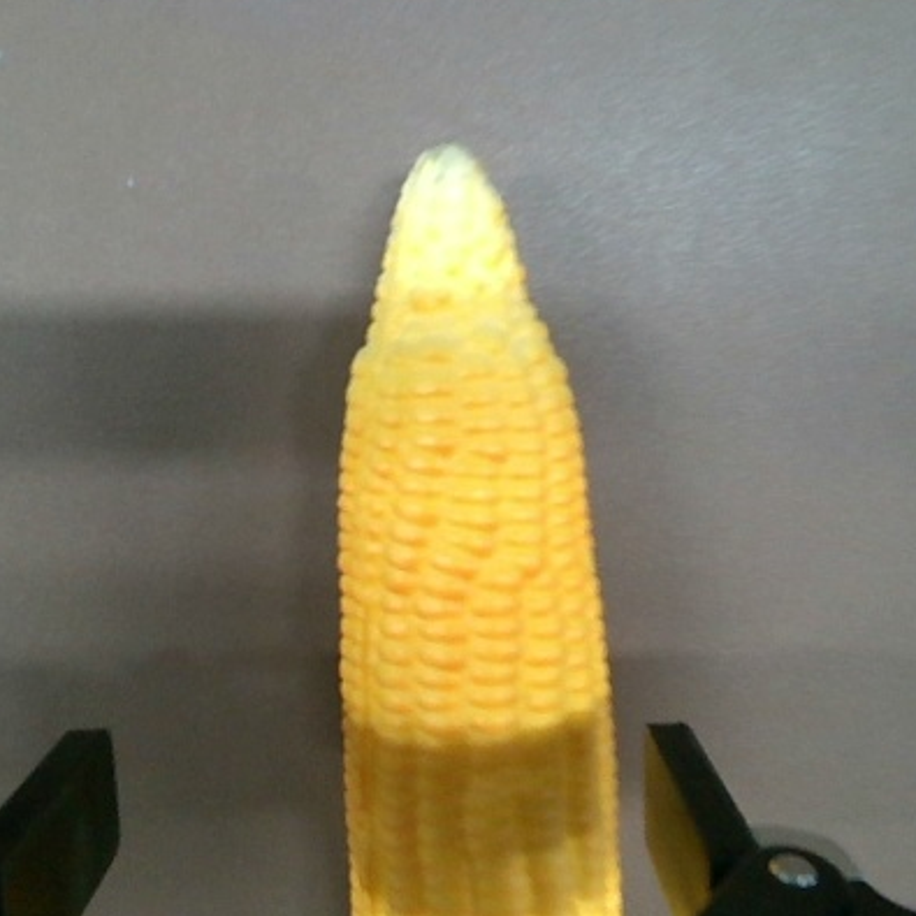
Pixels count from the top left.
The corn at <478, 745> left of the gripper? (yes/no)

no

